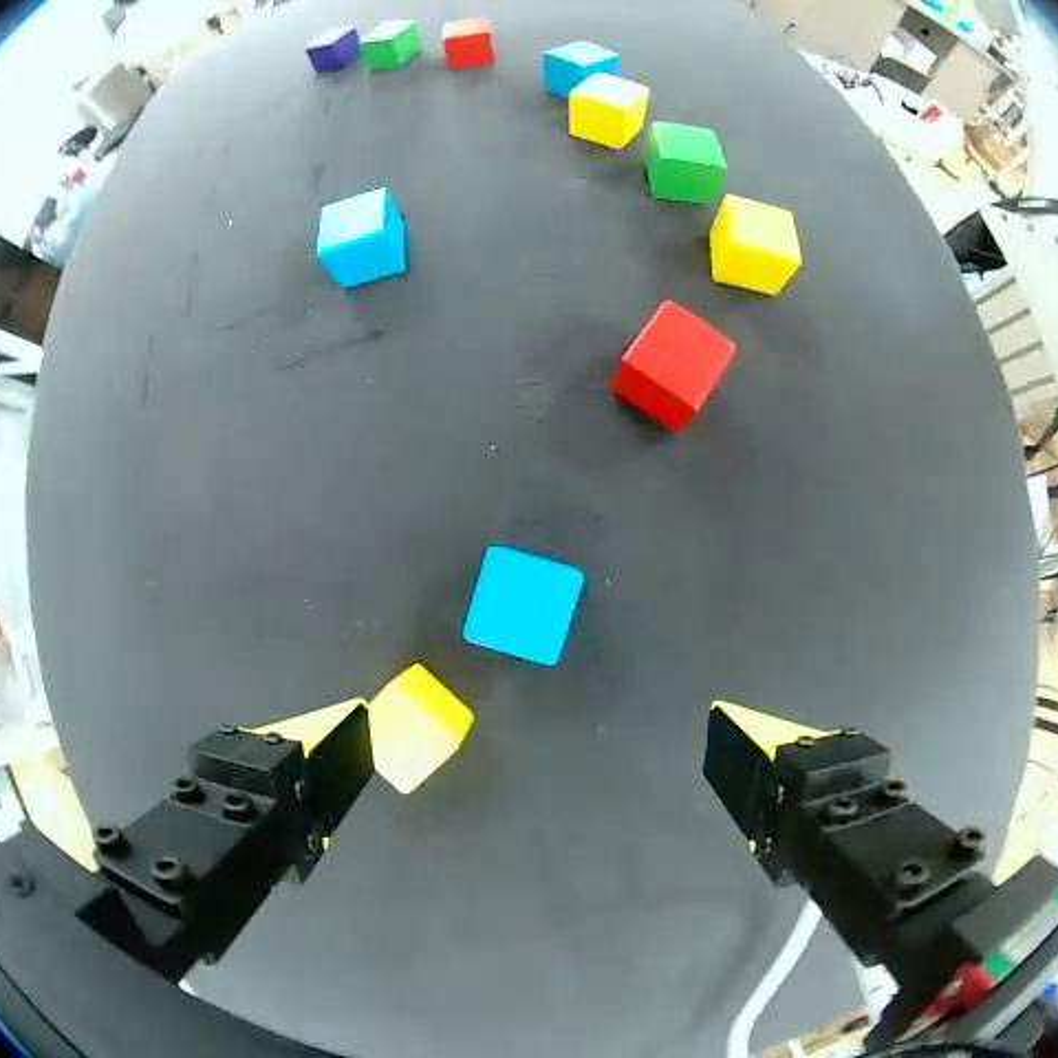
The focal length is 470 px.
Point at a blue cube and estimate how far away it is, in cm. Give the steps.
Pixel: (527, 594)
Edges: (475, 590), (572, 620)
Size in the image = sqrt((572 - 475)^2 + (620 - 590)^2) = 102 px
Real size: about 3.0 cm
Distance = focal length * real size / size in the image = 470 * 3.0 / 102 = 13.8 cm
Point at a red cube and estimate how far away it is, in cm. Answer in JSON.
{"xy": [679, 353], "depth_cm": 13.9}
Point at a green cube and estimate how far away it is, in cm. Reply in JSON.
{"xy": [684, 164], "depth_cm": 14.4}
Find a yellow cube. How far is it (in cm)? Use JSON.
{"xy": [752, 232], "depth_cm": 13.8}
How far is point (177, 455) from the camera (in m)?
0.18
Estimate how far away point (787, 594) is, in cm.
16.2
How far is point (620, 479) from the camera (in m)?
0.17
